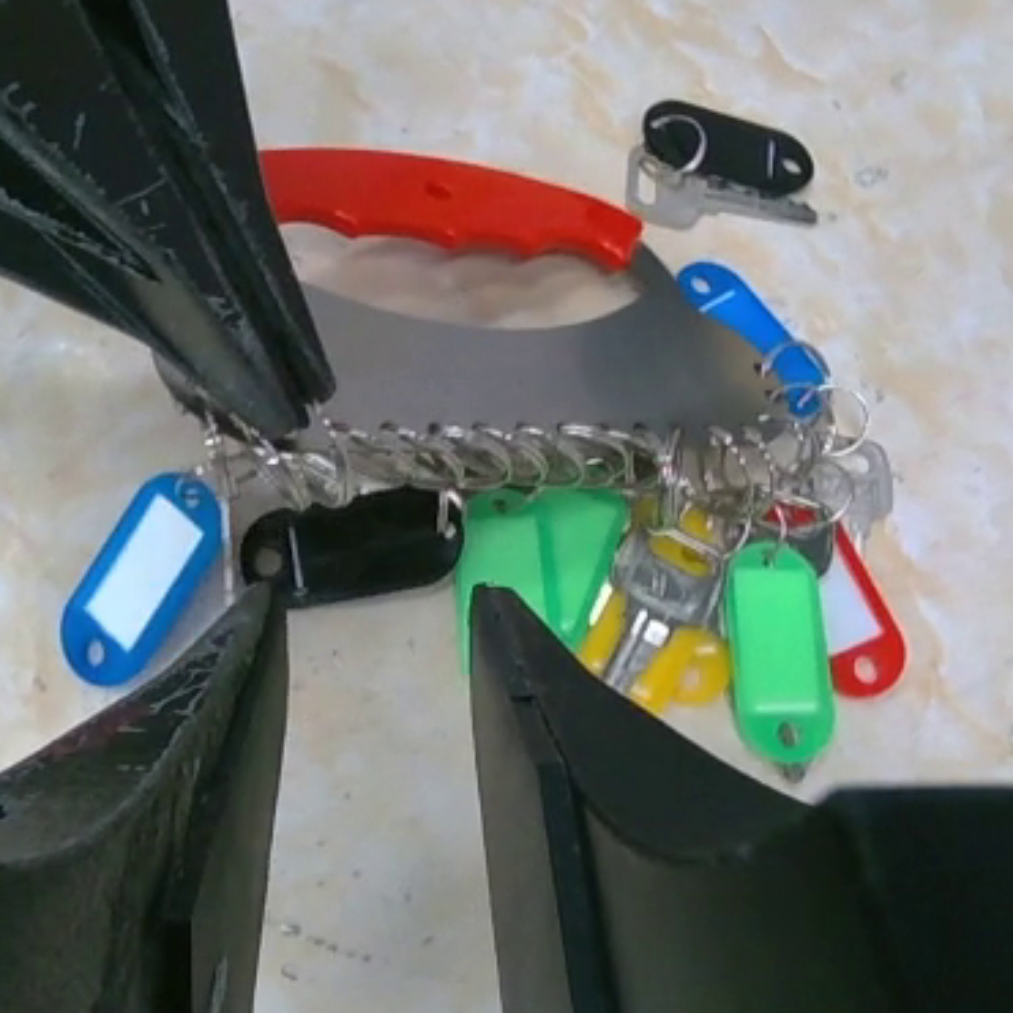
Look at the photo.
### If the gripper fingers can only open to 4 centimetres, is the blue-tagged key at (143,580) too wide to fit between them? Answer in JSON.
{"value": false}

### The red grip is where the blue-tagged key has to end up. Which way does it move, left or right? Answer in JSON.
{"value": "right"}

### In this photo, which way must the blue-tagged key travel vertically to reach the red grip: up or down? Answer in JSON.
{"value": "up"}

